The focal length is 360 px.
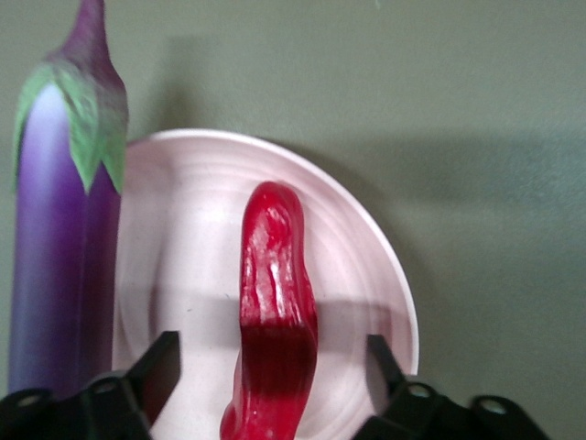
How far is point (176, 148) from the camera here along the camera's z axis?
6.40 inches

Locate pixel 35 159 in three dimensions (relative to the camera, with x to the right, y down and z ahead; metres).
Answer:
(-0.091, -0.023, 0.123)

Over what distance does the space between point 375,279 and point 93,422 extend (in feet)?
0.383

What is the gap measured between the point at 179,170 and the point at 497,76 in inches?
5.96

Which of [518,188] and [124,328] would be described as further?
[124,328]

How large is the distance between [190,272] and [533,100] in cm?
18.0

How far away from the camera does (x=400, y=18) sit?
15.7 cm

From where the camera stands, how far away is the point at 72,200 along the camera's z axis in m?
0.128

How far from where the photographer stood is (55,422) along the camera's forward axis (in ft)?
0.331

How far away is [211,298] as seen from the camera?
186 millimetres

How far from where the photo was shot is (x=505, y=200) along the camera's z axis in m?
0.162

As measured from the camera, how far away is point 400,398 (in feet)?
0.345

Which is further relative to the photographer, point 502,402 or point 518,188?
point 518,188

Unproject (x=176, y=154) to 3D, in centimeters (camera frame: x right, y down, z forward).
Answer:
(-5.6, -3.2, 16.5)

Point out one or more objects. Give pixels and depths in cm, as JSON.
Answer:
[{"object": "plate", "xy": [357, 238], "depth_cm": 16.0}, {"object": "purple eggplant", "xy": [59, 238], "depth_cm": 12.9}, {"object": "red chili pepper", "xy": [276, 266], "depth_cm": 14.5}]

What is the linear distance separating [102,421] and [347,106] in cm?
14.9

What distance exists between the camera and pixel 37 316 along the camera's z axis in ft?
0.428

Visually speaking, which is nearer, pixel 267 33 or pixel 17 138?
pixel 17 138
